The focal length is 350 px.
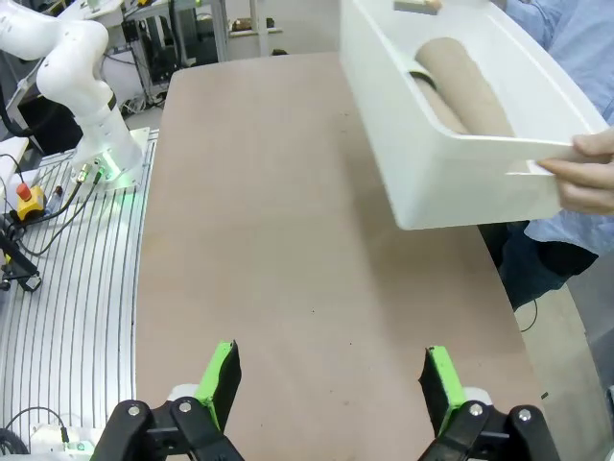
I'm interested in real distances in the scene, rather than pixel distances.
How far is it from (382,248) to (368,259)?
3.3cm

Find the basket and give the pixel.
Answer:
(451, 163)

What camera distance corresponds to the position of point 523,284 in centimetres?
67.6

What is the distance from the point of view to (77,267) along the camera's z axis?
0.688m

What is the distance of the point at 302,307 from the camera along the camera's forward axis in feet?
1.667

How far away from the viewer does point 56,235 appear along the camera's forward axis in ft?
2.377

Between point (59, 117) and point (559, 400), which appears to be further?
point (59, 117)

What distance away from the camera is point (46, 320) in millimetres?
612

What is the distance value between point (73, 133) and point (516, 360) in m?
2.535

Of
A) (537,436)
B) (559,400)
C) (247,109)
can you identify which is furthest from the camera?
(559,400)

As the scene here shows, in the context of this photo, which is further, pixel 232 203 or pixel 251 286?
pixel 232 203

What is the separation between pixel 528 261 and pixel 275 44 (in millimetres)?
2910

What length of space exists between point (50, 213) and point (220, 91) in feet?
1.859

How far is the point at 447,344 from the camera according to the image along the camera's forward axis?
475 millimetres

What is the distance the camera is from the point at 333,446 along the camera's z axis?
1.312 ft

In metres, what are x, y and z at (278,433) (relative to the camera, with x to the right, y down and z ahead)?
(-0.038, 0.256, 0.409)

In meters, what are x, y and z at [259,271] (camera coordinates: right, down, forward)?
(-0.075, 0.048, 0.540)

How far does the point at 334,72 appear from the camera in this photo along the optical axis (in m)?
0.862
